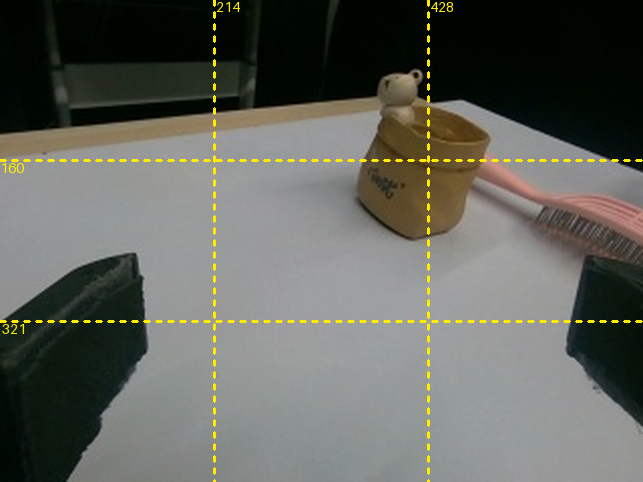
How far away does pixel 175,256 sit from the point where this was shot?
26.2 cm

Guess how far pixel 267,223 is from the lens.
30.7 cm

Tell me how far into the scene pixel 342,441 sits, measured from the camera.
18.3 cm

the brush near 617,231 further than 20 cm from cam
Yes

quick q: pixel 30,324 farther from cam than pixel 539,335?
No

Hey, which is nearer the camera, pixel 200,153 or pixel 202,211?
Pixel 202,211

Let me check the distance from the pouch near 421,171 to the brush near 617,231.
15.7 cm

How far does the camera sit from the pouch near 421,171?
29.2 cm

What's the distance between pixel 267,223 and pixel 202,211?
4.7 cm

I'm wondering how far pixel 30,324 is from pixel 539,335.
26.6 cm

